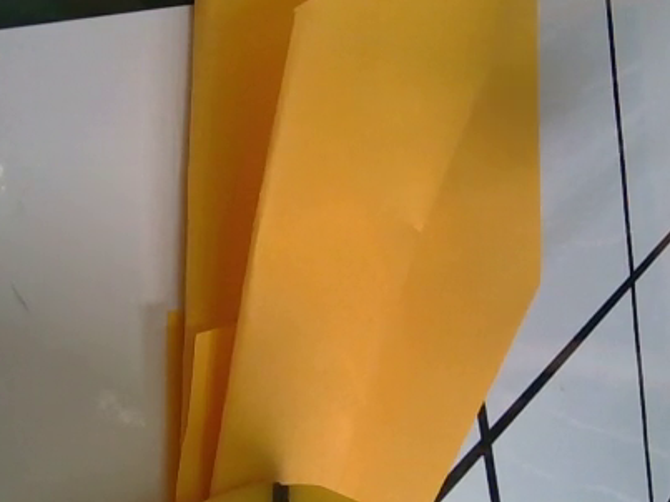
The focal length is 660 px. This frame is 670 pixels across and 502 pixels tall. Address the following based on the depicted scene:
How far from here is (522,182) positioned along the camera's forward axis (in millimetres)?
148

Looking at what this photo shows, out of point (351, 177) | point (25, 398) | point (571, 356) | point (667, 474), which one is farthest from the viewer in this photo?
point (667, 474)

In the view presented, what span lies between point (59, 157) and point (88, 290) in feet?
0.052

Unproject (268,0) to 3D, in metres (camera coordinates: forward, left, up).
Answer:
(0.092, 0.009, 0.035)

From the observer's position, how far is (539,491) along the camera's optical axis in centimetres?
17.1

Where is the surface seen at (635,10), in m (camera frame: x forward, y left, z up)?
(0.216, -0.093, 0.074)

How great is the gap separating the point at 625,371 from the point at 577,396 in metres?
0.040

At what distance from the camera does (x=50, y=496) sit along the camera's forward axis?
0.072 meters

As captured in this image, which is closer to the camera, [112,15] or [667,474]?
[112,15]

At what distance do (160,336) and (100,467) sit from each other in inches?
0.69

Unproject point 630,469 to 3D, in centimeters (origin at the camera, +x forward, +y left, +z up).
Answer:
(22.6, -9.8, -7.3)

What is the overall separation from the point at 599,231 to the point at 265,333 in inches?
5.58

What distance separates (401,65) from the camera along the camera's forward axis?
0.098m

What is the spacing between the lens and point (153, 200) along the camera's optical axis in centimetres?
8.2

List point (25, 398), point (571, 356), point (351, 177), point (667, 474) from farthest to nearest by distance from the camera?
point (667, 474) > point (571, 356) > point (351, 177) > point (25, 398)

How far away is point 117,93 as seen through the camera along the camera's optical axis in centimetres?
7.8

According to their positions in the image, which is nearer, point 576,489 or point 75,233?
point 75,233

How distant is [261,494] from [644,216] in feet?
0.612

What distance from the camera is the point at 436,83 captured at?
4.19 inches

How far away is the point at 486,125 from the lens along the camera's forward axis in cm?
13.5

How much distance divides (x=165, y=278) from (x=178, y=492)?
1.11 inches

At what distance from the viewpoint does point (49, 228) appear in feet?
0.234
